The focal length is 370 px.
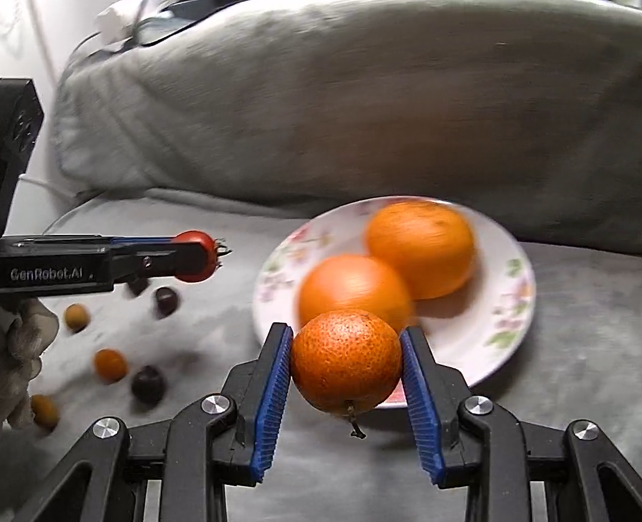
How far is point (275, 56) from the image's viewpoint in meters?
0.243

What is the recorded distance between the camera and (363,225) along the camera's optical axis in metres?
0.288

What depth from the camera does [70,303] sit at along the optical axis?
0.320 metres

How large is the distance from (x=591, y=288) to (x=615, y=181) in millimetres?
81

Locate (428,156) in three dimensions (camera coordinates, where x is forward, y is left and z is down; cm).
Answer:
(25.5, -7.9, -7.6)

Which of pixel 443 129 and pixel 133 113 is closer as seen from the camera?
pixel 443 129

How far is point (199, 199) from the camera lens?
1.333 feet

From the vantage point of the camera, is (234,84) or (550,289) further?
(234,84)

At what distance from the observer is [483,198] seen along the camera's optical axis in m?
0.261

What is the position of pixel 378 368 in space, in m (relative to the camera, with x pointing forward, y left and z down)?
(0.102, -0.016, 0.031)

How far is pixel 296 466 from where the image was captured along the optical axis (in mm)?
177

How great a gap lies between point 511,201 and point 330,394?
8.77 inches

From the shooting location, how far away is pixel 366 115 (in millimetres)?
249

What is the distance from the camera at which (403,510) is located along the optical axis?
0.482ft

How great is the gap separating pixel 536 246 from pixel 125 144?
0.475 meters

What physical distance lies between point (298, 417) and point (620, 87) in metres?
0.290

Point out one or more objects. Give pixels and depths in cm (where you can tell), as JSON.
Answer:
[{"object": "small mandarin", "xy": [345, 360], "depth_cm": 10.1}, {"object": "white cable", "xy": [119, 23]}, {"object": "thick back cushion", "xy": [399, 103], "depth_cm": 23.4}, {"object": "tomato", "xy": [210, 256], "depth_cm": 20.6}, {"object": "grey sofa seat", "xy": [608, 402], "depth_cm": 15.3}]

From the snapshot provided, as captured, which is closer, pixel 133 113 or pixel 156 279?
pixel 156 279
